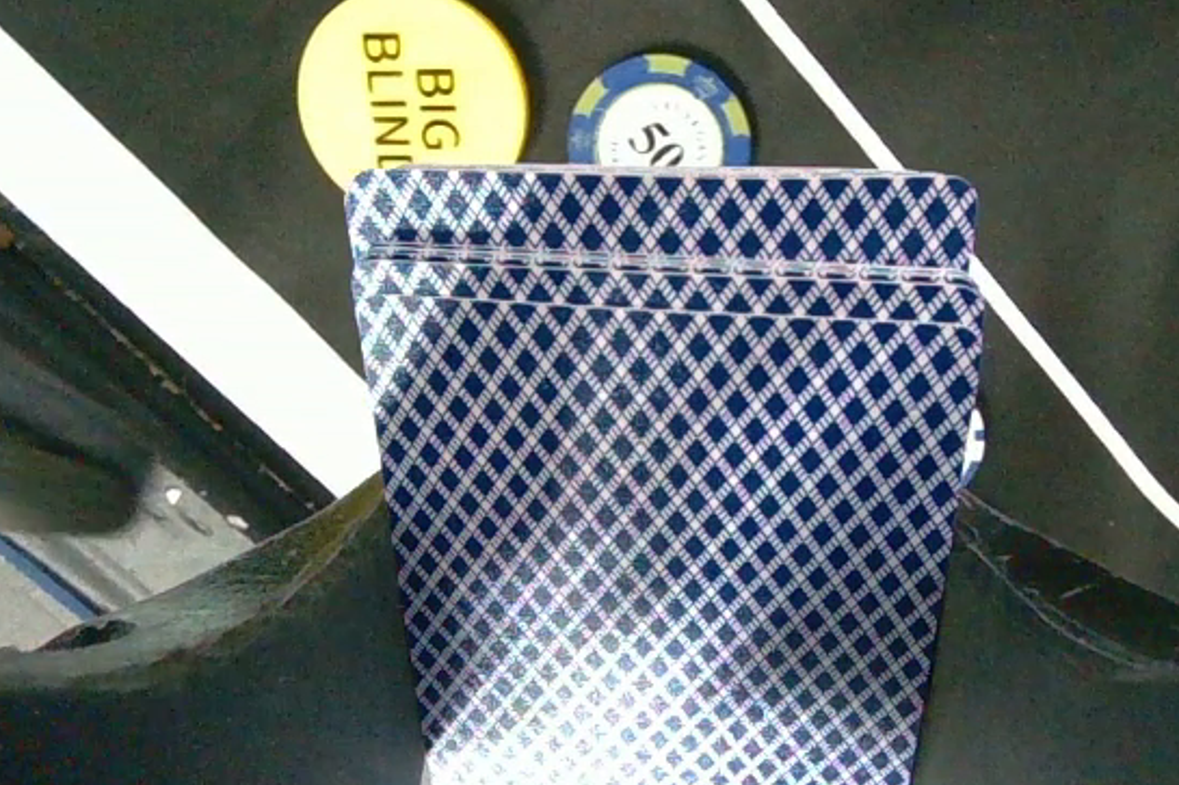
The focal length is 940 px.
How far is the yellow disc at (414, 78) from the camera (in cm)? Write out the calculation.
Real span ≈ 5.0 cm
Endpoints: (296, 94), (517, 65)
Span in pixels = √((517 - 296)² + (94 - 65)²) = 223 px
Depth = focal length × real span / span in pixels = 940 × 5.0 / 223 = 21.1 cm
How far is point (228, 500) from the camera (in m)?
0.254
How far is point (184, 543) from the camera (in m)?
0.259
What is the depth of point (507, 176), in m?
0.093
